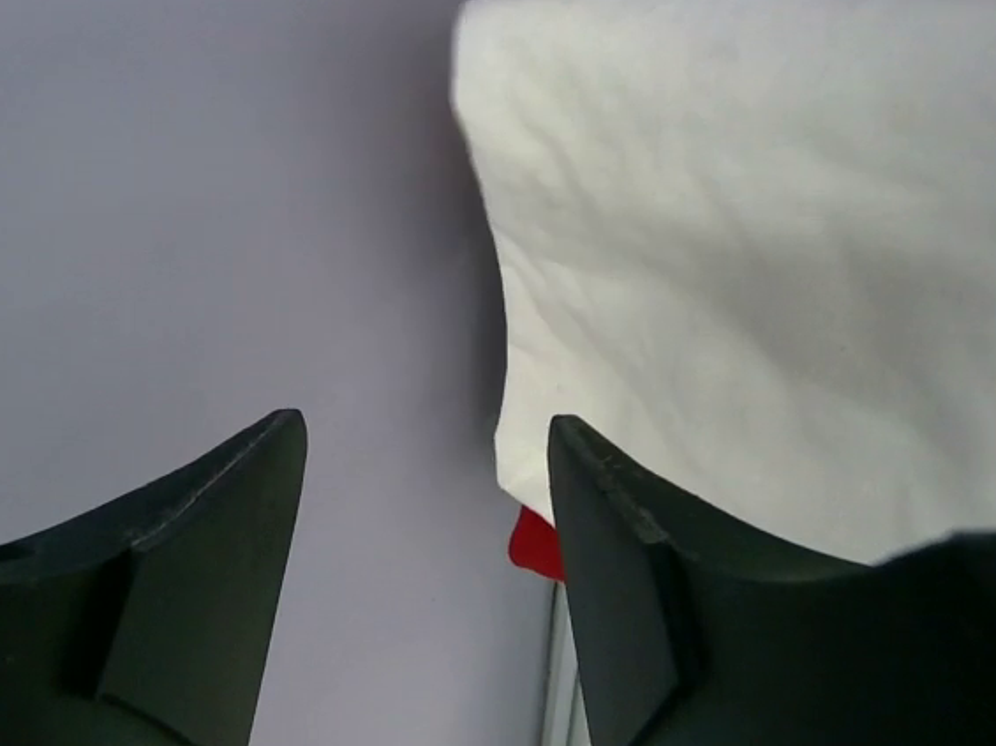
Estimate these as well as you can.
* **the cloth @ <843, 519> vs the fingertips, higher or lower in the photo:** Lower.
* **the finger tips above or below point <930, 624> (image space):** Above.
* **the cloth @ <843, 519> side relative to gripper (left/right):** Right.
